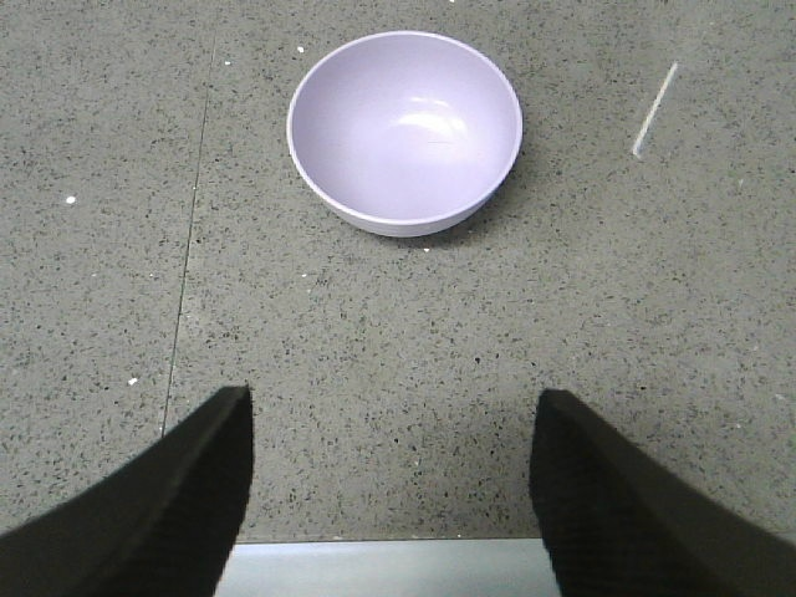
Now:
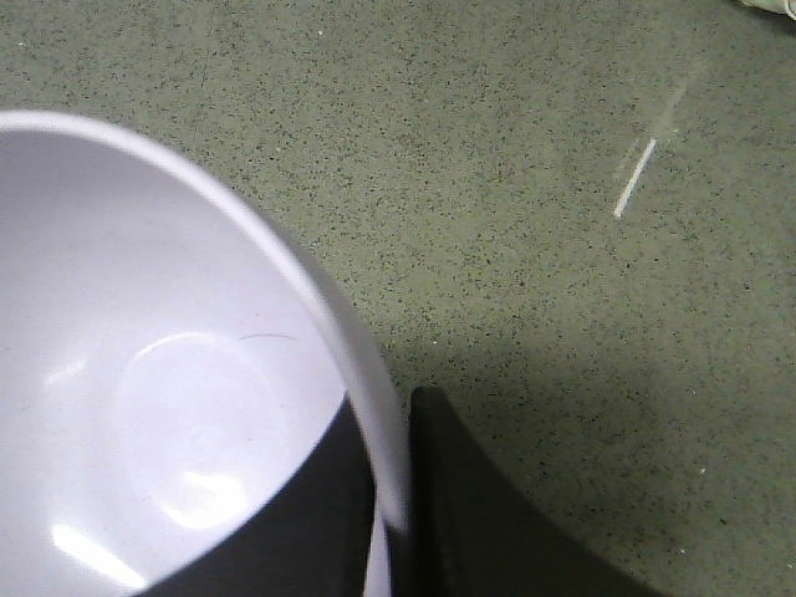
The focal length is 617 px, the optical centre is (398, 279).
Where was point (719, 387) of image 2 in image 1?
[769, 267]
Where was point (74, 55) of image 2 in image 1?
out of view
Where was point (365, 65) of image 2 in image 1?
out of view
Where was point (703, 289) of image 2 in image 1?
[747, 173]
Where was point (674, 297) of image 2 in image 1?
[718, 182]
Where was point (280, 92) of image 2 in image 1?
out of view
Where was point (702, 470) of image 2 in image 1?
[754, 347]
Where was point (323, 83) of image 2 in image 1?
out of view
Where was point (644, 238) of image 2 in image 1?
[684, 126]
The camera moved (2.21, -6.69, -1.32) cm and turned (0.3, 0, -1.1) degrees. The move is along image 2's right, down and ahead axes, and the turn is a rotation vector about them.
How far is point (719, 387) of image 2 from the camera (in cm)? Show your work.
Same point in image 1: (769, 267)
Lens distortion: small
Without the rotation = (769, 267) rotated by (-0.3, 0, 1.1) degrees = (769, 277)
Parallax in y = 277 − 387 = -110 px
Pixels from centre = 277 − 279 = -2 px
Depth = (focal length × move down − pixels from centre × move ahead) ÷ parallax = (617 × (-6.69) − (-2) × (-1.32)) ÷ (-110) = (-4127.73 − 2.64) ÷ (-110) = -4130.37 ÷ (-110) = 37.5 cm
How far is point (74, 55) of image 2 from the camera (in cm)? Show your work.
Same point in image 1: out of view, so can't triangulate
Estimated depth ≈ 50.0 cm
